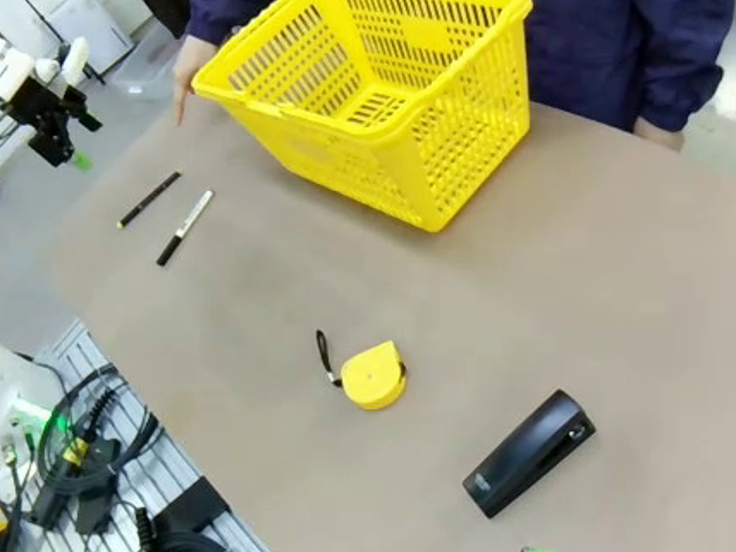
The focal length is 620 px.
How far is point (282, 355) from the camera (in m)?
0.684
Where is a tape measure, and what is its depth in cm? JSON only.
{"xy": [374, 377], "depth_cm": 59.2}
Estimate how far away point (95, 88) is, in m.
3.577
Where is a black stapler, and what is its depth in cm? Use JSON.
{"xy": [556, 425], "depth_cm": 46.7}
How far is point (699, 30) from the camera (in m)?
0.541
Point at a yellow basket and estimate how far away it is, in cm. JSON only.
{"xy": [380, 81], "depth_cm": 82.4}
